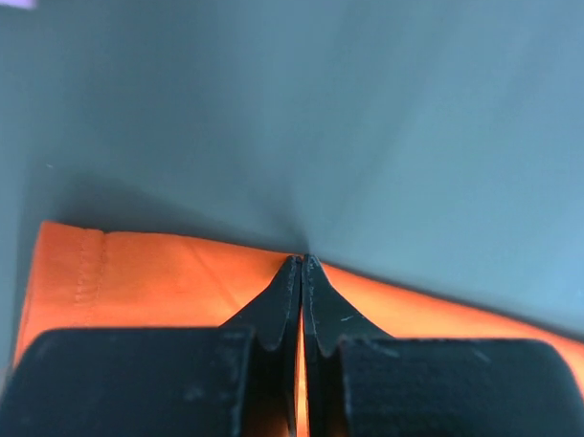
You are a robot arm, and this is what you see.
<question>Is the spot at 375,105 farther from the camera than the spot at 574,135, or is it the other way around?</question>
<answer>spot at 574,135</answer>
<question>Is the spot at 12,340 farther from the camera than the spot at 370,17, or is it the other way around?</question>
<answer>spot at 12,340</answer>
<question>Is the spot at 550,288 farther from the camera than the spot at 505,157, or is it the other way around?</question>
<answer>spot at 550,288</answer>
